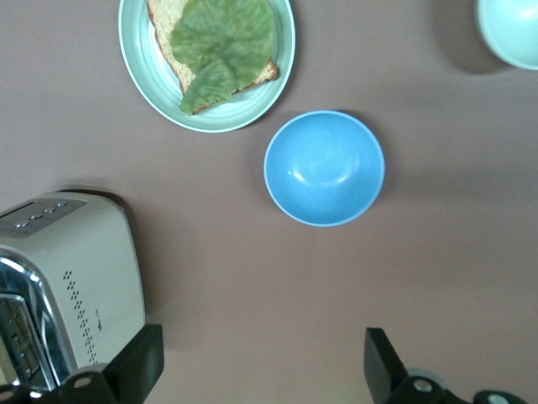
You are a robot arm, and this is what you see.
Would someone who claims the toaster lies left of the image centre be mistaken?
no
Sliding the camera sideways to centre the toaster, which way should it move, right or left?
left
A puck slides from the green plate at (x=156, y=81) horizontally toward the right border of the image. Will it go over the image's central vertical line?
yes
